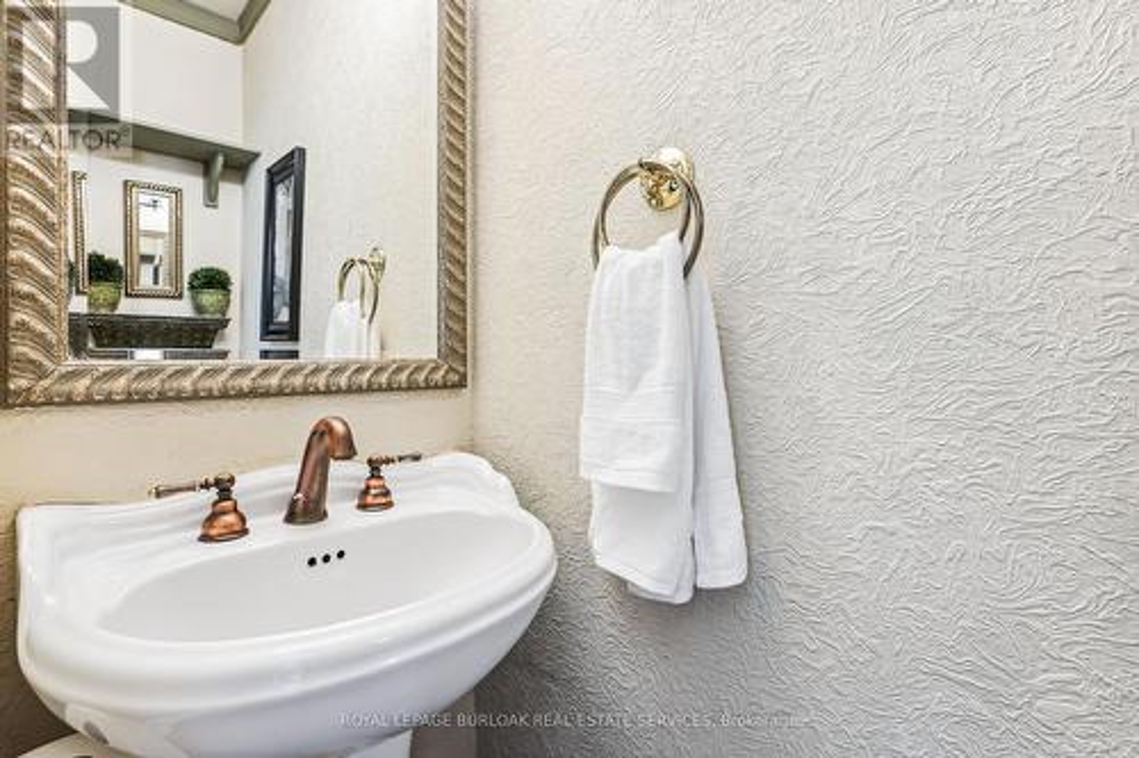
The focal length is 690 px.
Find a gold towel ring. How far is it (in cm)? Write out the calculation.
Pixel: (686, 215)
Opposite edges: (602, 203), (702, 208)
Apparent span = √((702 - 602)² + (208 - 203)²) = 100 px
True span ≈ 11.3 cm
Depth = focal length × true span / apparent span = 690 × 11.3 / 100 = 78.0 cm
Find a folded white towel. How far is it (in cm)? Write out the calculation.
Pixel: (659, 431)
Opposite edges: (641, 253), (677, 599)
Apparent span = √((677 - 641)² + (599 - 253)²) = 348 px
True span ≈ 39.5 cm
Depth = focal length × true span / apparent span = 690 × 39.5 / 348 = 78.3 cm
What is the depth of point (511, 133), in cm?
107.9
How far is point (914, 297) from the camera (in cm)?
66.2
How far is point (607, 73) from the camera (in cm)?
92.3
